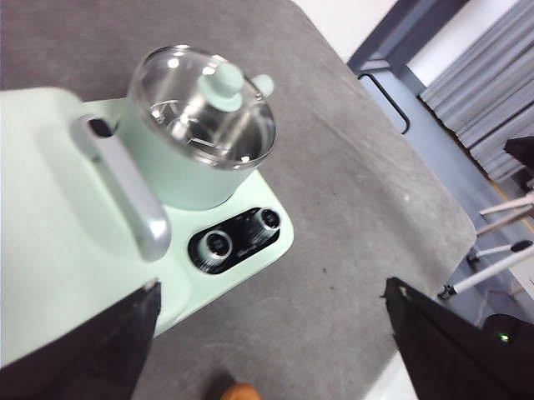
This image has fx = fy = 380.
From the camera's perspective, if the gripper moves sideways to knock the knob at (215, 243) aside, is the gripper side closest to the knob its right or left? left
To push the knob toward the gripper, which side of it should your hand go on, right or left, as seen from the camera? left
